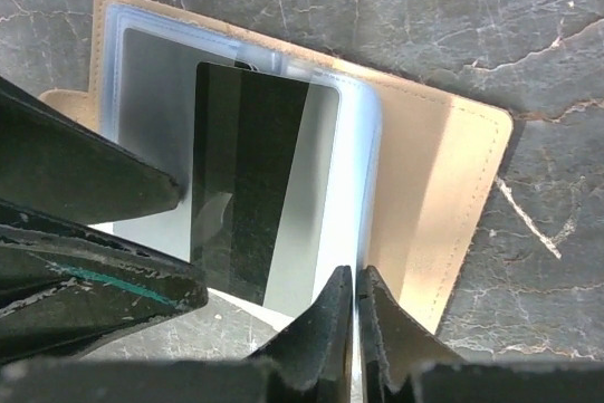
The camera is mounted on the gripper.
Q: Depth to the beige backing, please. I need it in centimetres. Round it. Just the number.
A: 15
Q: Which way is the beige backing from the fingertips, left or right, and how far? I need it in centimetres. Round it.
A: right by 3
